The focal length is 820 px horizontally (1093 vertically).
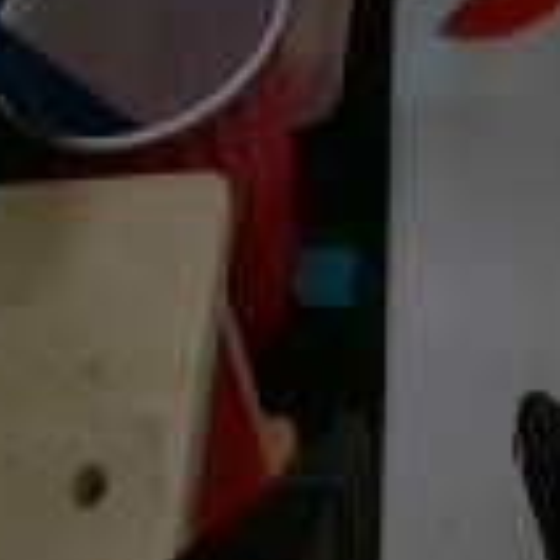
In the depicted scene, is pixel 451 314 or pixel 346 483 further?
pixel 451 314

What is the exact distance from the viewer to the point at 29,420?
203mm

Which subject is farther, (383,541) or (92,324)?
(383,541)

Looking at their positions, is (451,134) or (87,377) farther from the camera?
(451,134)

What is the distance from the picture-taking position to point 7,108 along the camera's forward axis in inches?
9.33

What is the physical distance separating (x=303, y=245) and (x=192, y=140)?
0.109 meters

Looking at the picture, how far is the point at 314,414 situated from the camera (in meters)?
0.303

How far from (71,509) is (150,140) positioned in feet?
0.285

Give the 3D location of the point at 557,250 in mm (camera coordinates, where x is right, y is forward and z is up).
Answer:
(110, 313, 9)

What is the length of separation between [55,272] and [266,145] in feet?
0.260

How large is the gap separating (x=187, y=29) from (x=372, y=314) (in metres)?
0.107

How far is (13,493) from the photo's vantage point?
0.194 metres

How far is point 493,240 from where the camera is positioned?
324 mm

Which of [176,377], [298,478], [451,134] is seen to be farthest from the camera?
[451,134]

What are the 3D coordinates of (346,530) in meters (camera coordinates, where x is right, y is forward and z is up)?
(0.010, 0.120, -0.028)

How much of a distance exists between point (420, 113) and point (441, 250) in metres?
0.065

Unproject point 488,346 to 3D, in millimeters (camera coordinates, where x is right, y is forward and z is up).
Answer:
(78, 298, -19)

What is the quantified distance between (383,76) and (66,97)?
19.0 cm

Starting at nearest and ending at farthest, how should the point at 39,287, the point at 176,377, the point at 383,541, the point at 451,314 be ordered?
the point at 176,377 → the point at 39,287 → the point at 383,541 → the point at 451,314

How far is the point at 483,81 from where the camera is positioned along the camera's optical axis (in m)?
0.372

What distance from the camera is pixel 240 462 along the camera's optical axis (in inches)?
10.12

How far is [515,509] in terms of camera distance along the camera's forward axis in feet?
0.862

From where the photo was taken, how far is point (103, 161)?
0.246 m
